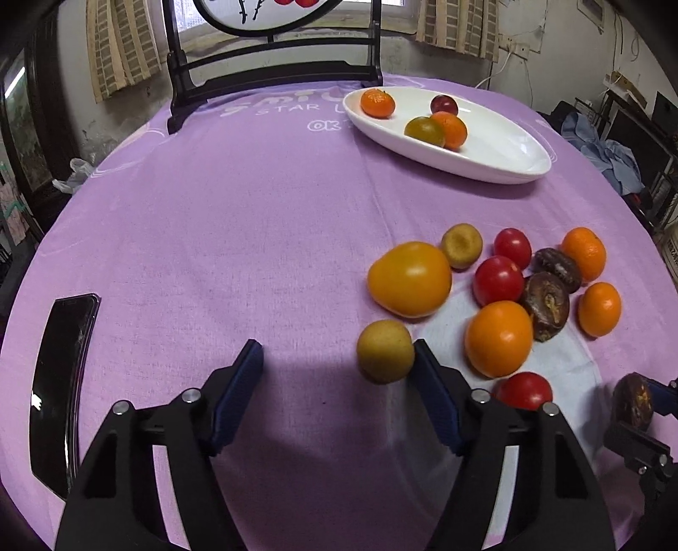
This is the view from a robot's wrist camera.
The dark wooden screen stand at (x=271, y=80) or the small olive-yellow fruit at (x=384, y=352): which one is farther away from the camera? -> dark wooden screen stand
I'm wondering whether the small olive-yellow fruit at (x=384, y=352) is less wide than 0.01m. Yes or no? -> No
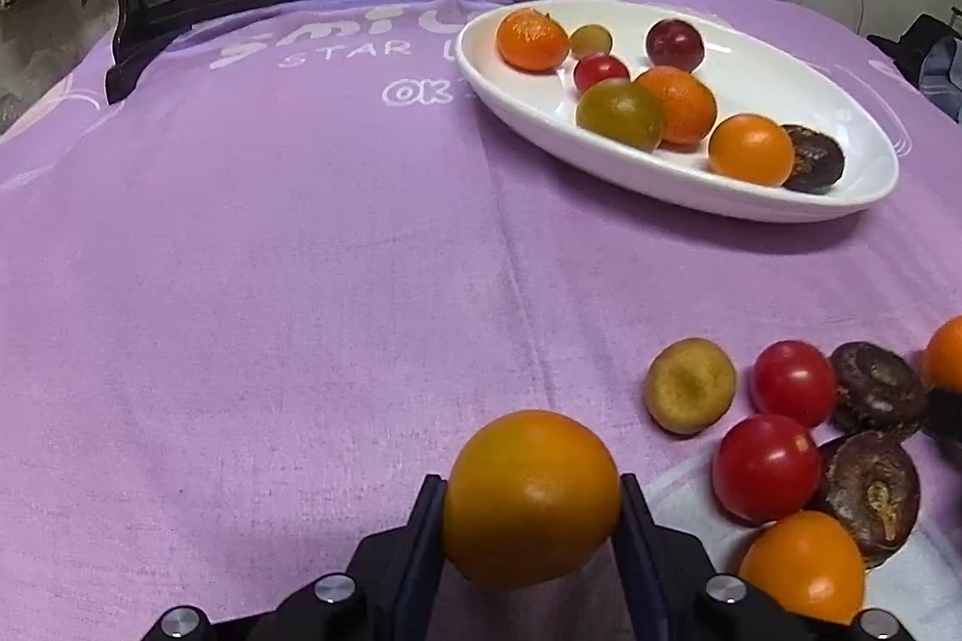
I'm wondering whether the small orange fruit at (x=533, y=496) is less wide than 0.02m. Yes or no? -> No
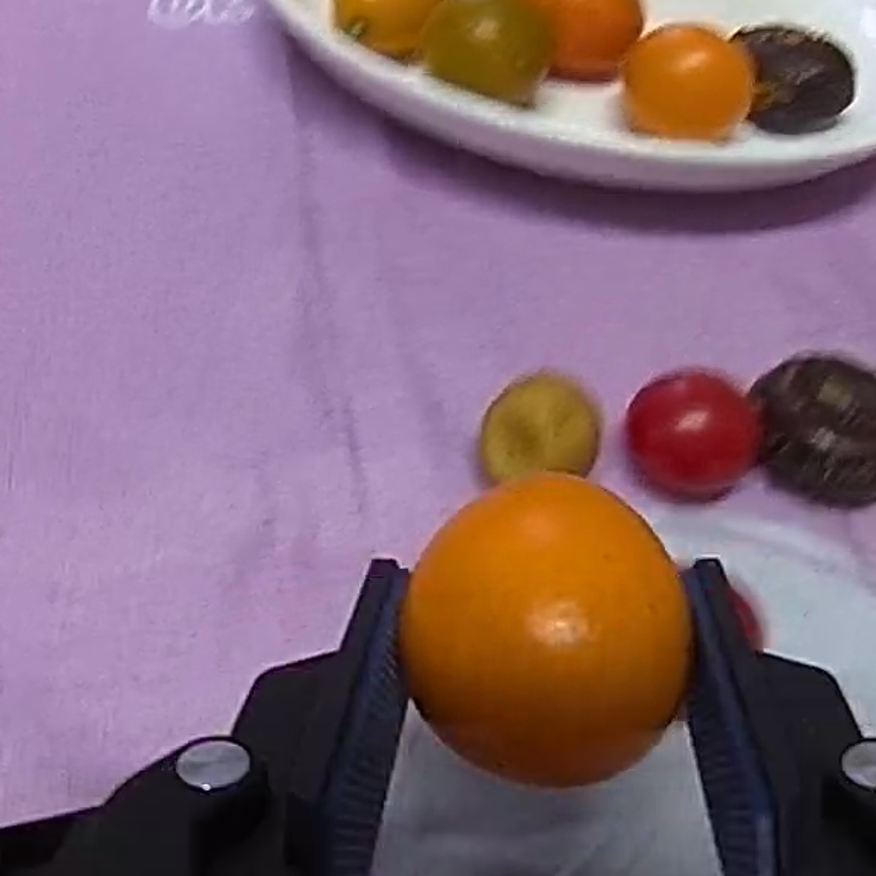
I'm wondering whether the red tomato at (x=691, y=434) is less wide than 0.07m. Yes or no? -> Yes
